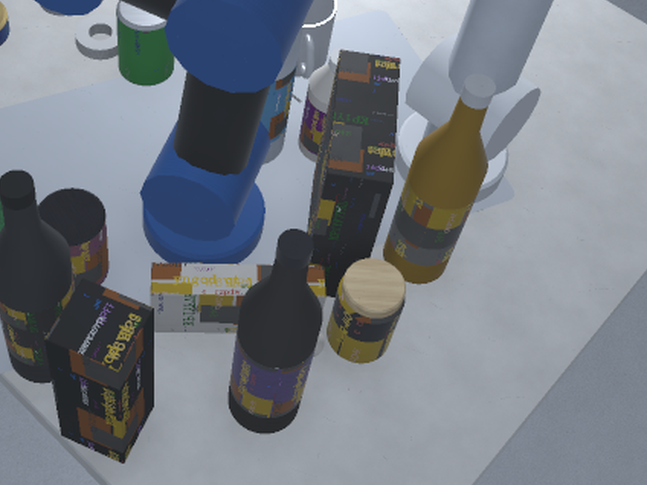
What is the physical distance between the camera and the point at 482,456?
1081mm

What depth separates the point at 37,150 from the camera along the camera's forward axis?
3.992 ft

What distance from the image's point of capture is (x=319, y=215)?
40.56 inches

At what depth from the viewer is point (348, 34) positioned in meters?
1.398

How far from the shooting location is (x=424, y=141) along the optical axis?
3.427ft

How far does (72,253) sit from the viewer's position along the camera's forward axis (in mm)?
1040

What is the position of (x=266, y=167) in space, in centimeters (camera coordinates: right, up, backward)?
(-7.1, 9.4, -125.0)

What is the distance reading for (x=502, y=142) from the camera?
1194 mm

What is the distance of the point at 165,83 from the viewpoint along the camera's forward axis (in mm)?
1304

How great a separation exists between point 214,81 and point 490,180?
18.20 inches

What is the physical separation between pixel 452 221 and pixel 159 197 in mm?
313

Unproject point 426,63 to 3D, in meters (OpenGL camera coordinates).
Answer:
(0.118, 0.205, -1.155)

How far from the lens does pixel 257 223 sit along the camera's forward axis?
1.160m

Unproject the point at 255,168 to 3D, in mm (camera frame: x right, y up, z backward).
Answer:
(-74, 81, -1099)
